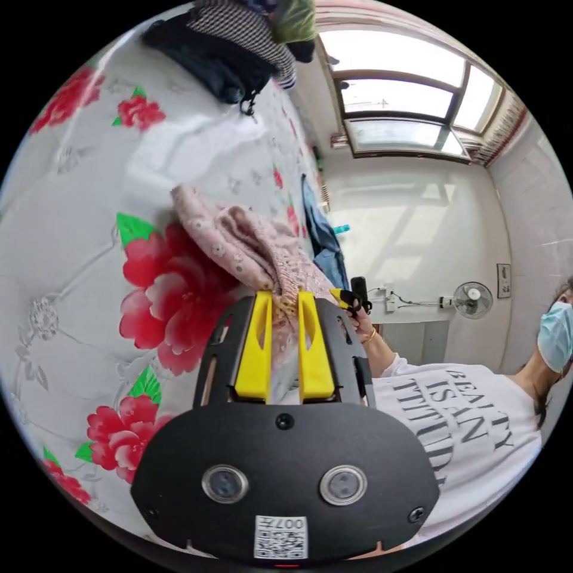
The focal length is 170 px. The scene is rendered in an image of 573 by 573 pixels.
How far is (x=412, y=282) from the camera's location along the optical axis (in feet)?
5.298

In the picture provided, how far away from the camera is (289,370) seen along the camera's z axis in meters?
0.494

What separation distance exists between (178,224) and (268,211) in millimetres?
308

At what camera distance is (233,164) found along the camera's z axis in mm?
292

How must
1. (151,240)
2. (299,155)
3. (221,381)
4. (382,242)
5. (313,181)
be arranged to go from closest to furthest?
(221,381) < (151,240) < (299,155) < (313,181) < (382,242)

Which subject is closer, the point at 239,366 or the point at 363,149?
the point at 239,366

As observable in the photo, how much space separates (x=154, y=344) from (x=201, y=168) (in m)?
0.270

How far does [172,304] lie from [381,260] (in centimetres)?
198.6

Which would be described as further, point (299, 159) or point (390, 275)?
point (390, 275)

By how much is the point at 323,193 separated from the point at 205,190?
1790 mm

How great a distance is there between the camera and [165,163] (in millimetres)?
150

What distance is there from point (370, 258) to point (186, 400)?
1.985 metres

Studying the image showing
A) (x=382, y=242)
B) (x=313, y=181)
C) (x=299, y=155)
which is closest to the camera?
(x=299, y=155)

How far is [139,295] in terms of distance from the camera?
0.137 metres

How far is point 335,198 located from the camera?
1801 millimetres

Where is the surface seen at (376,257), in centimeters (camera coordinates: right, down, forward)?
(100.4, -37.4, 173.2)

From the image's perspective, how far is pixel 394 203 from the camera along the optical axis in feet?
5.130

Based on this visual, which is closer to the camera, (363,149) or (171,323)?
(171,323)

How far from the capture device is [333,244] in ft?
3.308

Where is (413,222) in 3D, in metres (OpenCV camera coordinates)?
(1.452, -0.784, 1.516)

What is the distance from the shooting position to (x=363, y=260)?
1792 mm

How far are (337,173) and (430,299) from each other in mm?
1899

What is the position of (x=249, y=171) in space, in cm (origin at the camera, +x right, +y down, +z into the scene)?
(-9.5, -29.5, 34.9)
